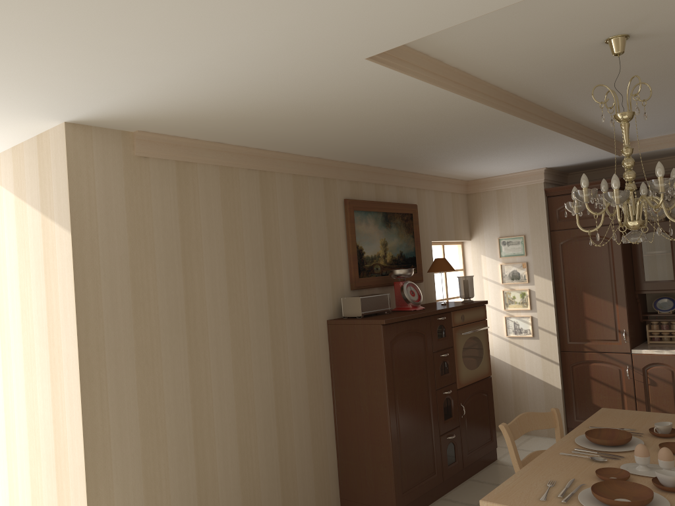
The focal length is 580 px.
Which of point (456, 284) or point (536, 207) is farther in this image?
point (456, 284)

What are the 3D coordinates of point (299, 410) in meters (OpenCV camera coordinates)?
(-0.25, 1.04, 3.87)

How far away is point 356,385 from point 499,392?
7.67 ft

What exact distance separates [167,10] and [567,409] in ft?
16.2

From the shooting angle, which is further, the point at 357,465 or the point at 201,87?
the point at 357,465

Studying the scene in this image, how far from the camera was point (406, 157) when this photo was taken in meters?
4.36

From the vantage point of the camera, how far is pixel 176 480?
313 centimetres

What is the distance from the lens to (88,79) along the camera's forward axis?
227cm

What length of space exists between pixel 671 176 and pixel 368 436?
244 cm

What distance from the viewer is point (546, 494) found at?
2216mm

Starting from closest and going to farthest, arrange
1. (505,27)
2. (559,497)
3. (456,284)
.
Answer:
(559,497), (505,27), (456,284)

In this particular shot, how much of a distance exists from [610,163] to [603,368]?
1.87 metres

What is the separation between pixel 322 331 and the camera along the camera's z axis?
4103mm

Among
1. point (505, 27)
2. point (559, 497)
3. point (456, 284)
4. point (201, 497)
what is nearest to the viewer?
point (559, 497)

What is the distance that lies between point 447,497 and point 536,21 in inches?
130

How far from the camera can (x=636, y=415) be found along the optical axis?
321 cm

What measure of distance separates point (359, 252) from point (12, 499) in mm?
2707

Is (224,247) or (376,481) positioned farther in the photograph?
(376,481)

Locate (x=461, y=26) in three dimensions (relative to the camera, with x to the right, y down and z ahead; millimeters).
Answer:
(484, -886, 2287)

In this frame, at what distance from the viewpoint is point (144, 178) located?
10.2 ft

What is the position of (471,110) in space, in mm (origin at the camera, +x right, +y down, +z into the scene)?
(725, -772, 3161)

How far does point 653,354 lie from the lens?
16.1 ft

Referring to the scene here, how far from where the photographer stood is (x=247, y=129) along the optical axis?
3.21m
